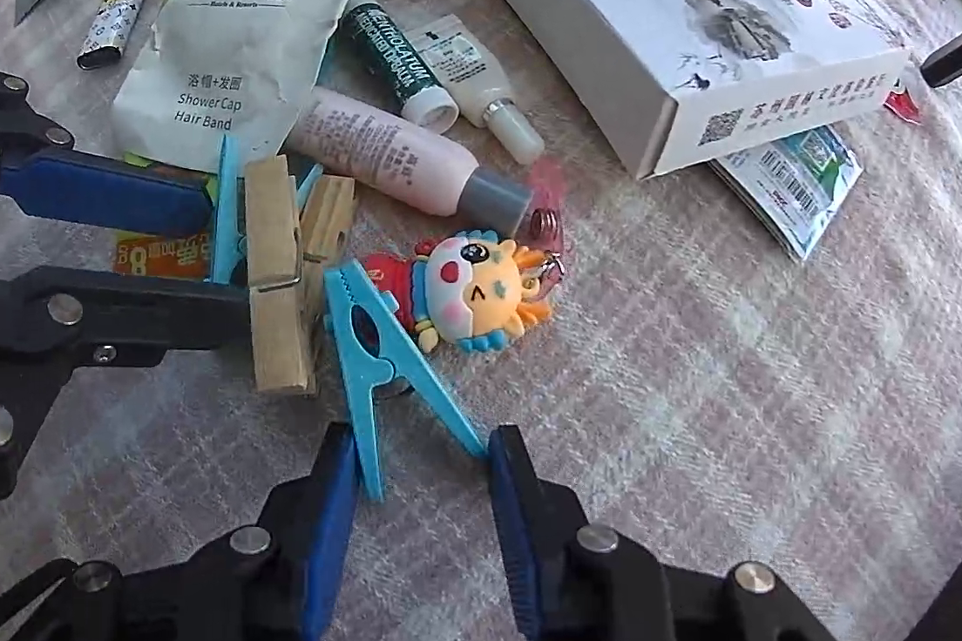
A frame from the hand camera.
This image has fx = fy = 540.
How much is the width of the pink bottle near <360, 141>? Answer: Approximately 19 millimetres.
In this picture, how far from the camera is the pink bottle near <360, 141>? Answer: Approximately 134 millimetres.
